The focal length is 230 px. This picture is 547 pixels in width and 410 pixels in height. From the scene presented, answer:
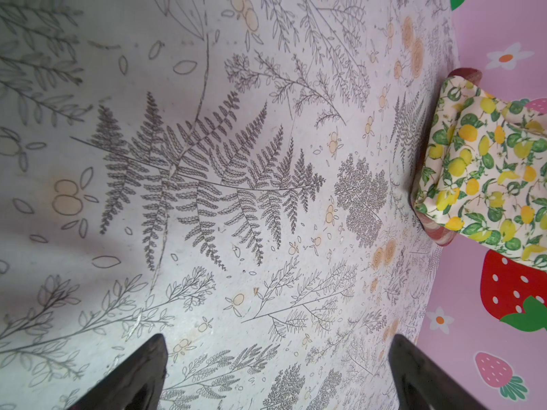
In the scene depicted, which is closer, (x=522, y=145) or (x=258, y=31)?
(x=258, y=31)

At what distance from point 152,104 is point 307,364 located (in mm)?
254

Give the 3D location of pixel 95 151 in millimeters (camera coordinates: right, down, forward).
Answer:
(-73, -20, 97)

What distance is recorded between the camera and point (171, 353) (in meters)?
0.132

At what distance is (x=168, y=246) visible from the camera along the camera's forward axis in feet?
0.400

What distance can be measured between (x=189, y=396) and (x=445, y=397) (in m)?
0.149

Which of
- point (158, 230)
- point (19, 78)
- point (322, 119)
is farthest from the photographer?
point (322, 119)

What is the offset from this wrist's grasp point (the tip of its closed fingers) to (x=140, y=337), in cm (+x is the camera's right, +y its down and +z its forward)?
(-7.2, 1.0, 2.8)

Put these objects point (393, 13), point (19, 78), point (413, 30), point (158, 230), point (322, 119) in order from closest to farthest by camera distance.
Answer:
point (19, 78) < point (158, 230) < point (322, 119) < point (393, 13) < point (413, 30)

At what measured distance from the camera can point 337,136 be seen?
0.205 m

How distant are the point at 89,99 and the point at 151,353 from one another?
3.68 inches

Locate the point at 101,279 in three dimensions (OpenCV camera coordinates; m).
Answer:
(-0.078, 0.032, 0.105)

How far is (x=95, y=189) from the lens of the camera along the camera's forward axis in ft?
0.324

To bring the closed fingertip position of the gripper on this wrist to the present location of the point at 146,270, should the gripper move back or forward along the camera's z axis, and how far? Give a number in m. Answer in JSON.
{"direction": "forward", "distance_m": 0.025}

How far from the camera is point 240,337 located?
0.546 feet

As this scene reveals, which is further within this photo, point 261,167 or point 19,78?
point 261,167

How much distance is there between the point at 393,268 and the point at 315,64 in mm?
315

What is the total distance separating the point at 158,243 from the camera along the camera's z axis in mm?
119

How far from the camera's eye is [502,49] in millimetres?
404

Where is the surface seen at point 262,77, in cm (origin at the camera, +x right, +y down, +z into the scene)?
(-0.7, -7.2, 14.4)

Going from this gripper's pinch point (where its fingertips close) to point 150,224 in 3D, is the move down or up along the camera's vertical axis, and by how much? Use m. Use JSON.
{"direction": "up", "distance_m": 0.046}

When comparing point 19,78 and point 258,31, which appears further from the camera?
point 258,31

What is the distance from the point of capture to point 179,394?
0.459ft

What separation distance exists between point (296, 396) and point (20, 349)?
231mm

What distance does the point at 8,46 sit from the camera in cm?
7.9

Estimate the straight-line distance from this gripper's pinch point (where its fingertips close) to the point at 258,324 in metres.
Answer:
0.092

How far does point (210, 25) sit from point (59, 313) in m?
0.141
